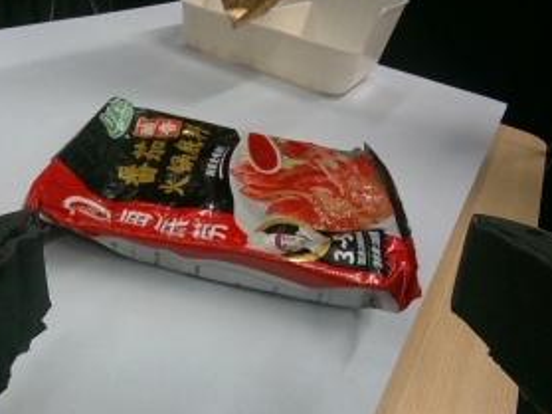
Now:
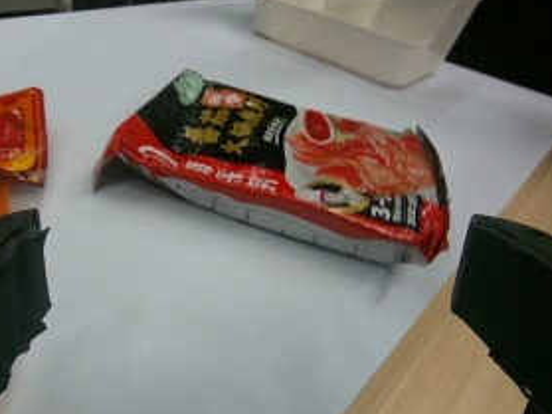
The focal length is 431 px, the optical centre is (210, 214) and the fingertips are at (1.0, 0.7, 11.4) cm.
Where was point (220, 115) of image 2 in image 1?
[155, 148]
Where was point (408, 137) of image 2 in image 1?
[358, 158]
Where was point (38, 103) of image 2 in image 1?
out of view
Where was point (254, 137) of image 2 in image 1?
[195, 173]
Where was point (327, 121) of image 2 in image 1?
[272, 146]
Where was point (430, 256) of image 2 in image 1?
[402, 302]
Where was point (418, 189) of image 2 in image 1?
[377, 220]
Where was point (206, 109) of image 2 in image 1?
[139, 142]
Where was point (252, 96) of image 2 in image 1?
[189, 122]
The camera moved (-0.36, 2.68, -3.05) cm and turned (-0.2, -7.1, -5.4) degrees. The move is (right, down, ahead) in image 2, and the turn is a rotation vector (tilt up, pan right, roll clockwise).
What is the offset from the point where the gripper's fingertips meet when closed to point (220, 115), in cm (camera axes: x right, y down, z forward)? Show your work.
Match in image 1: (155, 148)
Lens distortion: small
Without the rotation = (155, 148) rotated by (0.2, 7.1, 5.4) degrees = (215, 145)
Disparity in y = 145 - 115 = 30 px
Pixels from centre = 145 - 214 = -69 px
Depth = (focal length × move down - pixels from centre × move ahead) / disparity = (431 × 2.68 - (-69) × (-3.05)) / 30 = (1155.08 - 210.45) / 30 = 944.63 / 30 = 31.5 cm
Right of the camera = (x - centre x) × depth / focal length = (220 - 210) × 31.5 / 431 = 0.7 cm
Down from the camera = (y - centre y) × depth / focal length = (115 - 214) × 31.5 / 431 = -7.2 cm
Offset = (right, down, depth) - fingertips = (0.7, -7.2, 31.5) - (1.0, 0.7, 11.4) = (-0.3, -7.9, 20.1) cm
Between the fingers? no
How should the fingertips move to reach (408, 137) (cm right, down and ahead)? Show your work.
Match in image 1: (358, 158)
Lens distortion: small
Without the rotation = (358, 158) rotated by (0.2, 7.1, 5.4) degrees = (426, 171)
Disparity in y = 171 - 137 = 34 px
Pixels from centre = 171 - 214 = -43 px
Depth = (focal length × move down - pixels from centre × move ahead) / disparity = (431 × 2.68 - (-43) × (-3.05)) / 34 = (1155.08 - 131.15) / 34 = 1023.93 / 34 = 30.1 cm
Right of the camera = (x - centre x) × depth / focal length = (408 - 210) × 30.1 / 431 = 13.8 cm
Down from the camera = (y - centre y) × depth / focal length = (137 - 214) × 30.1 / 431 = -5.4 cm
Offset = (right, down, depth) - fingertips = (13.8, -5.4, 30.1) - (1.0, 0.7, 11.4) = (12.8, -6.1, 18.7) cm
Between the fingers? no
